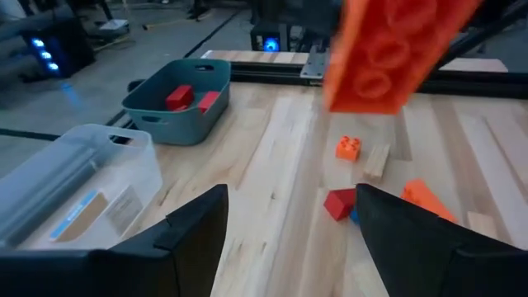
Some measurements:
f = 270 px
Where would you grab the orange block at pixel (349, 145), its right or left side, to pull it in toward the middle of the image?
left

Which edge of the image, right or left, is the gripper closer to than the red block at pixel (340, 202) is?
left

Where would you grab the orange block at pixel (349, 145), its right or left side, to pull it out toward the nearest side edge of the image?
right

